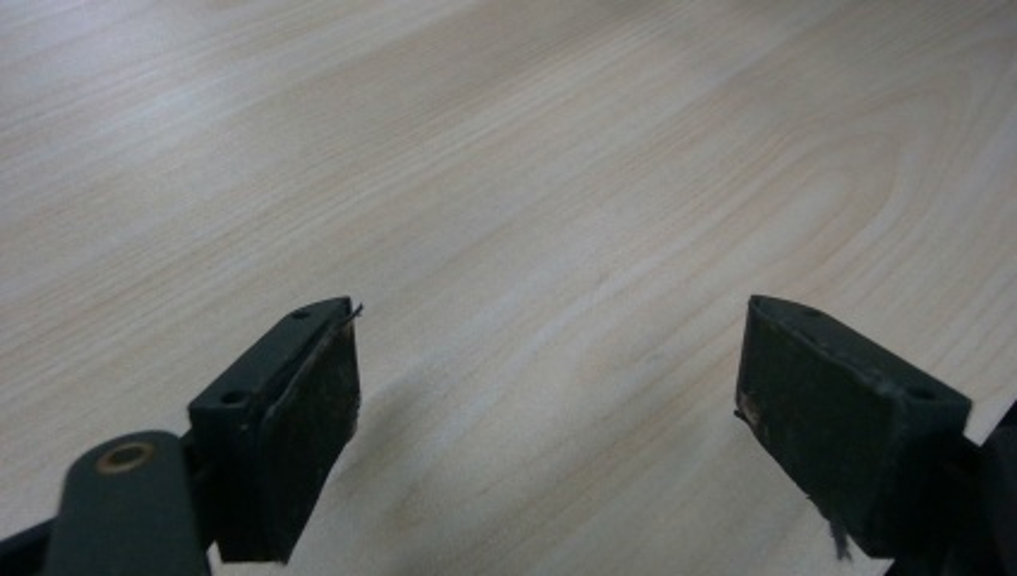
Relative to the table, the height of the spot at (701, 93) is 0.000 m.
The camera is 0.113 m above the table.
